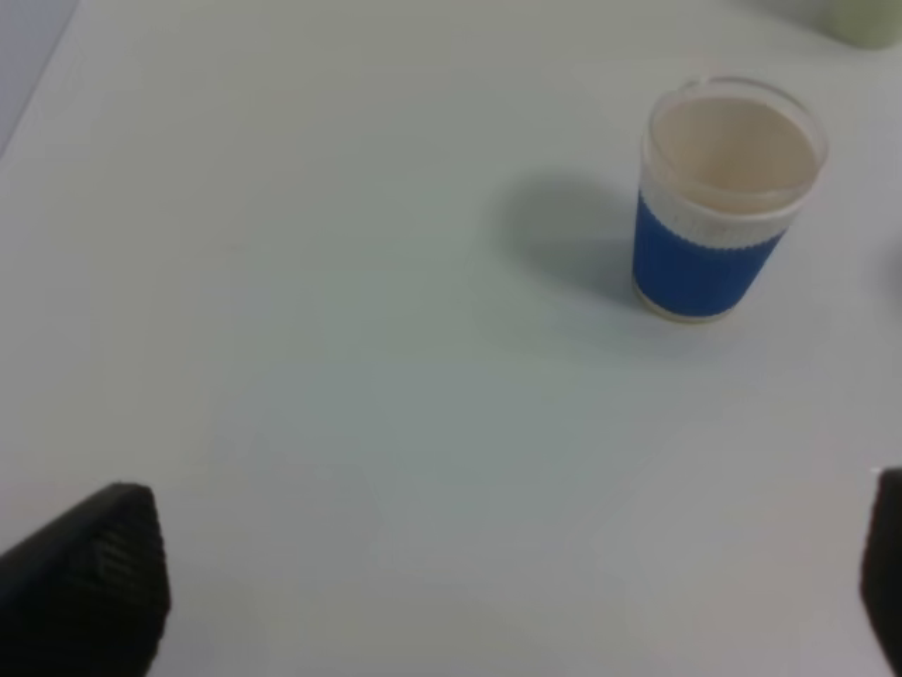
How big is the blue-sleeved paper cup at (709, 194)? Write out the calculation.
Actual span ≈ 10.7 cm
Edges: (653, 309), (765, 84)
Apparent span = √((765 - 653)² + (309 - 84)²) = 251 px
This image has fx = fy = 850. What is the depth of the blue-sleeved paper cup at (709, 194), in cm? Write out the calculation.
Depth = focal length × actual span / apparent span = 850 × 10.7 / 251 = 36.2 cm
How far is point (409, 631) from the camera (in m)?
0.308
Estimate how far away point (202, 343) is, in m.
0.387
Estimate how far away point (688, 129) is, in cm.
34.8
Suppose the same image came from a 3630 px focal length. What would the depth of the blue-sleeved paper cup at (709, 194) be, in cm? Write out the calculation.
Depth = focal length × actual span / apparent span = 3630 × 10.7 / 251 = 154.7 cm
